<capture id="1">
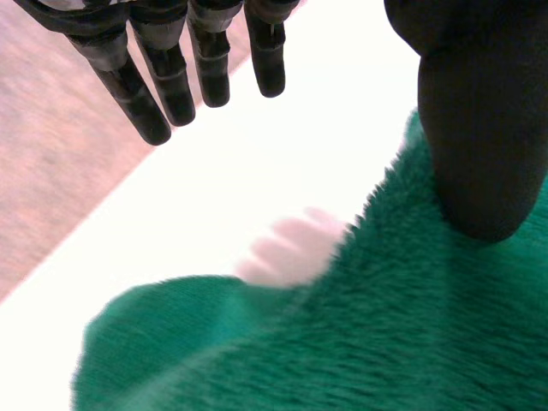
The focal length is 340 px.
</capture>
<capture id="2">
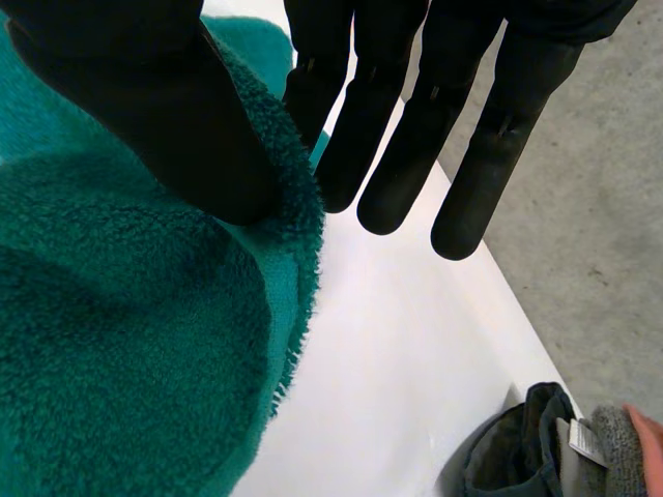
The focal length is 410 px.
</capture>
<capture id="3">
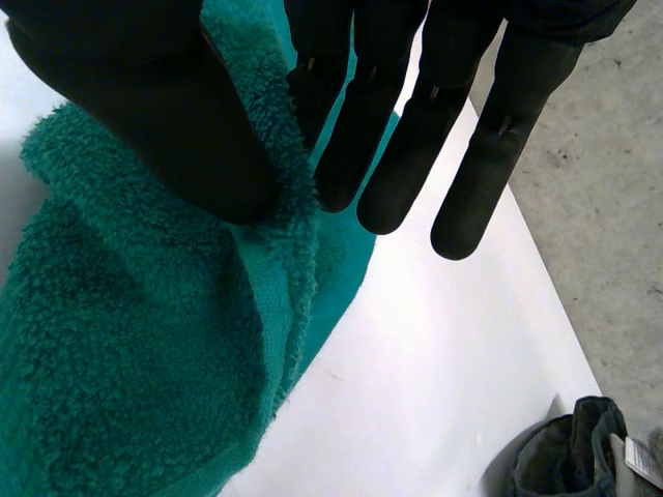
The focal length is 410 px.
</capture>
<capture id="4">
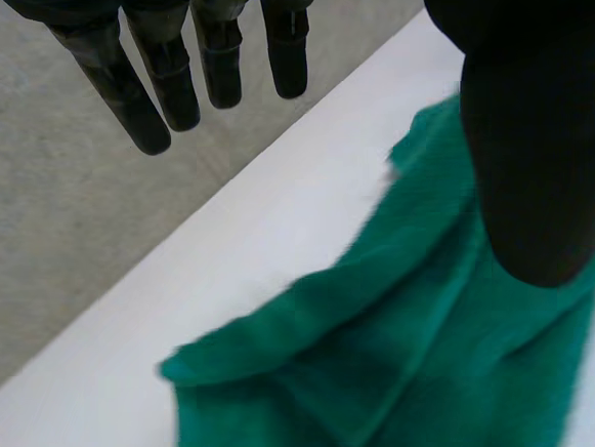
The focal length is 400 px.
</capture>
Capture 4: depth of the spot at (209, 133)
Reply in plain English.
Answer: The z-distance from the camera to the spot at (209, 133) is 63.7 cm.
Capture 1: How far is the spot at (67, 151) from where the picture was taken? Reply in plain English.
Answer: The camera's distance to the spot at (67, 151) comes out to 49.8 cm.
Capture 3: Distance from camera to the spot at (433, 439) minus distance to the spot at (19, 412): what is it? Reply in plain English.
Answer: The extra depth of the spot at (433, 439) over the spot at (19, 412) is 13.7 cm.
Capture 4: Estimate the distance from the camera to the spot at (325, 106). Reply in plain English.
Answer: Seen from the camera, the spot at (325, 106) lies at a depth of 69.3 cm.
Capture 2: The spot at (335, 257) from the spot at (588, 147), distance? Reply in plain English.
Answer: Measured point to point, the spot at (335, 257) and the spot at (588, 147) are 39.4 cm apart.
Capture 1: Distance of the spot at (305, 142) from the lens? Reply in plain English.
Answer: The range from the camera to the spot at (305, 142) is 41.8 cm.
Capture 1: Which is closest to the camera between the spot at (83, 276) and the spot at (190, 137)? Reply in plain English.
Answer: Weighing the spot at (83, 276) against the spot at (190, 137) for camera distance, the nearer is the spot at (83, 276).
